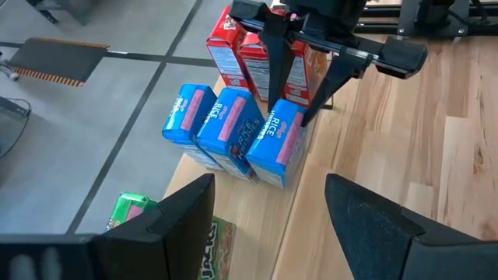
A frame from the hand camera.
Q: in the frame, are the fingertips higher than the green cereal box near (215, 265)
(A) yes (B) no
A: A
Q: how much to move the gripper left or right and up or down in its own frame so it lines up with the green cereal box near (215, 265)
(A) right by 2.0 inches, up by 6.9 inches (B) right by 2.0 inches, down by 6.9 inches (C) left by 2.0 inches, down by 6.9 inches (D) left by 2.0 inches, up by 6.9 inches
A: C
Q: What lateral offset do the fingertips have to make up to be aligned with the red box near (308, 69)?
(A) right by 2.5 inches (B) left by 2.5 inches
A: A
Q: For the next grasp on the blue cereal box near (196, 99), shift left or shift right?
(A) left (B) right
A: A
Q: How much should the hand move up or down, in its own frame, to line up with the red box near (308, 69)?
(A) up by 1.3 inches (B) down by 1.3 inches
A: A
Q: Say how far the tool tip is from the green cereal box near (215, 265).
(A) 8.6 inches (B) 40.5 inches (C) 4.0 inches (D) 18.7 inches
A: A
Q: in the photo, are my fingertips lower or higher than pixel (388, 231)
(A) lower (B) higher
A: B
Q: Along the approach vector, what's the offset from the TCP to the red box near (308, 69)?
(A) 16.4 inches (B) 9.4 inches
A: B
